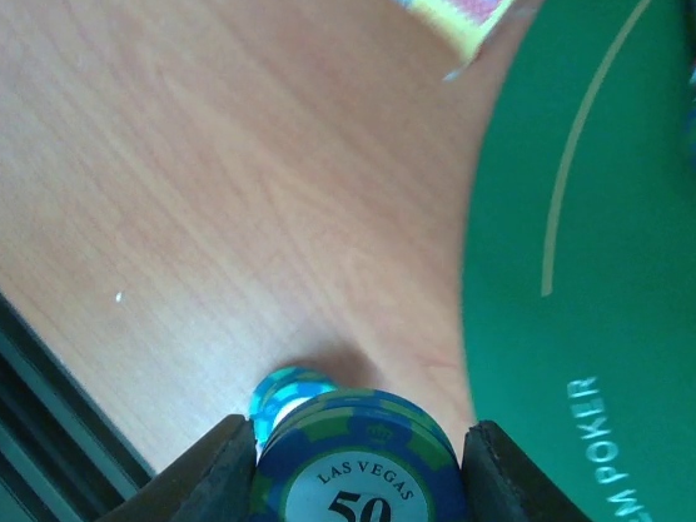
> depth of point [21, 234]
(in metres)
0.224
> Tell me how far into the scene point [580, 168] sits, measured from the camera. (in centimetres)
20.5
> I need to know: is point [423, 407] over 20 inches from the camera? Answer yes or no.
No
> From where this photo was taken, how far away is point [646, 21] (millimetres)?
203
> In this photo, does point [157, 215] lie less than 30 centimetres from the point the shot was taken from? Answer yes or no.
Yes
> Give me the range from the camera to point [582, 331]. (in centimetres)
20.5
